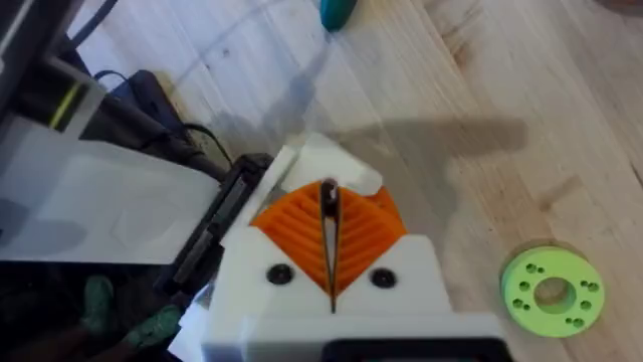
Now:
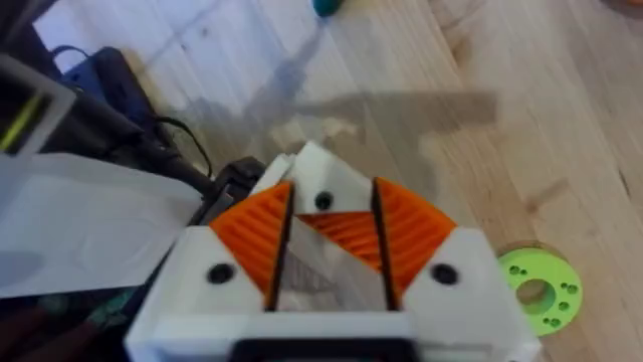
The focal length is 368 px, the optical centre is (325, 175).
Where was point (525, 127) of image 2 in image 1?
[532, 125]
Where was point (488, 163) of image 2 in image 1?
[497, 162]
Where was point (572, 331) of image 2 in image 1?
[599, 332]
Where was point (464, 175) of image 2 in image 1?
[474, 174]
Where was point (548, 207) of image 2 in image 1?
[561, 204]
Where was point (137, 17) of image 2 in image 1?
[167, 43]
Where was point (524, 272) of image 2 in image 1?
[541, 270]
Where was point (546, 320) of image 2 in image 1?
[568, 320]
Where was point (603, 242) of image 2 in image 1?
[622, 239]
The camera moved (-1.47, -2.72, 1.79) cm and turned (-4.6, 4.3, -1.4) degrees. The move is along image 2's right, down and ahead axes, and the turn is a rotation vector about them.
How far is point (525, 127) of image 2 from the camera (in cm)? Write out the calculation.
Match in image 1: (532, 125)
Lens distortion: small
With the camera's turn undone = (532, 125) rotated by (4.6, -4.3, 1.4) degrees = (501, 102)
Disparity in y = 102 - 127 = -25 px
Pixels from centre = 102 - 175 = -73 px
Depth = (focal length * move down - pixels from centre * move ahead) / disparity = (368 * (-2.72) - (-73) * 1.79) / (-25) = (-1000.96 - (-130.67)) / (-25) = -870.29 / (-25) = 34.8 cm
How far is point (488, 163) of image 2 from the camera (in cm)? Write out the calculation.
Match in image 1: (497, 162)
Lens distortion: small
With the camera's turn undone = (497, 162) rotated by (4.6, -4.3, 1.4) degrees = (466, 137)
Disparity in y = 137 - 163 = -26 px
Pixels from centre = 137 - 175 = -38 px
Depth = (focal length * move down - pixels from centre * move ahead) / disparity = (368 * (-2.72) - (-38) * 1.79) / (-26) = (-1000.96 - (-68.02)) / (-26) = -932.94 / (-26) = 35.9 cm
